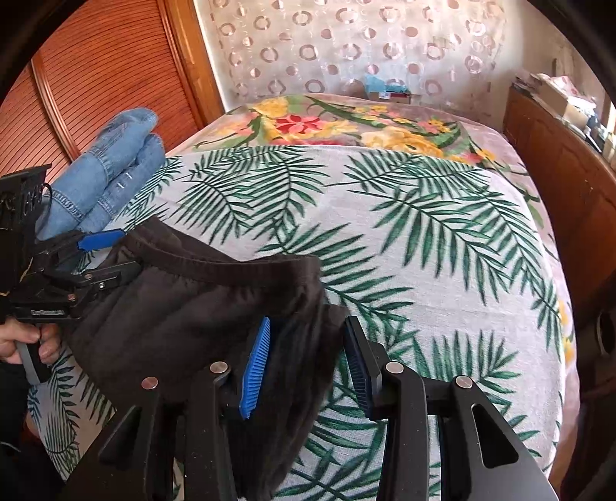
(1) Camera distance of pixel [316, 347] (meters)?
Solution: roughly 0.122 metres
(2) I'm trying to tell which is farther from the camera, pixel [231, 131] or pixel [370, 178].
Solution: pixel [231, 131]
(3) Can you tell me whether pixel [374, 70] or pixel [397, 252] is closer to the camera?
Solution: pixel [397, 252]
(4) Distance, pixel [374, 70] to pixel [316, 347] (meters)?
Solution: roughly 1.904 metres
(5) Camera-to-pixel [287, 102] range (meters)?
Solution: roughly 1.004 metres
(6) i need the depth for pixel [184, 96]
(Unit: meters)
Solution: roughly 0.876 metres
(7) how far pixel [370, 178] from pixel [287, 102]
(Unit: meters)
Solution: roughly 1.086 metres
